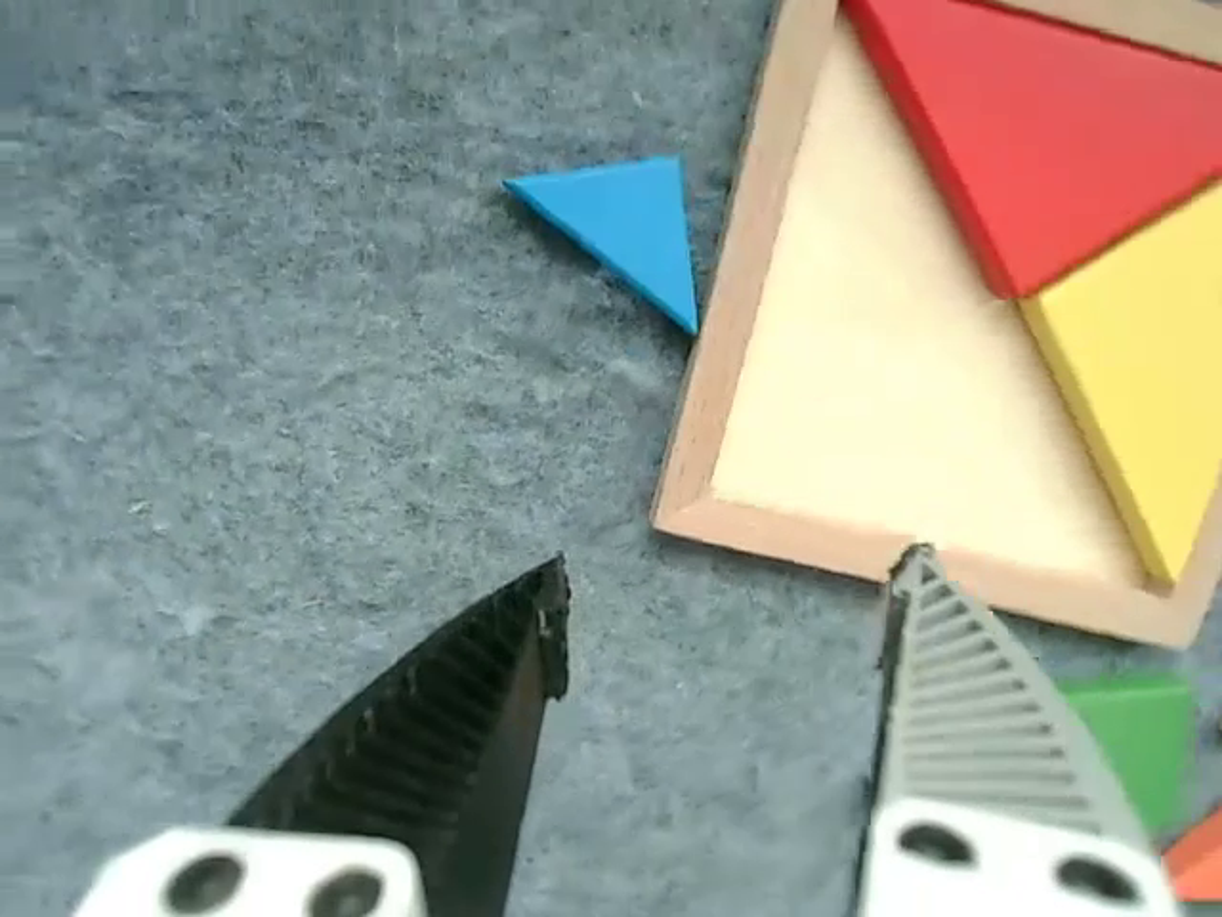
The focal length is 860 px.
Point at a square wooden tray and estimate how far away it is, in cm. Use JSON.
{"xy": [871, 409], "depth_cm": 18.0}
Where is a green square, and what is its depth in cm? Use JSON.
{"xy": [1138, 717], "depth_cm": 18.7}
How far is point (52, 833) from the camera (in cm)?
19.5
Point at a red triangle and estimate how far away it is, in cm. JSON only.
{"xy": [1058, 134], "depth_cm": 16.4}
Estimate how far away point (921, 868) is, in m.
0.071
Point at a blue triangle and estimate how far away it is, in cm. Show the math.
Position in the image: (621, 211)
Endpoints: (598, 259), (676, 160)
Size in the image = √((676 - 598)² + (259 - 160)²) = 126 px
Physical size ≈ 2.4 cm
Distance from the camera = focal length · physical size / size in the image = 860 · 2.4 / 126 = 16.4 cm
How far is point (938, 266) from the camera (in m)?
0.175
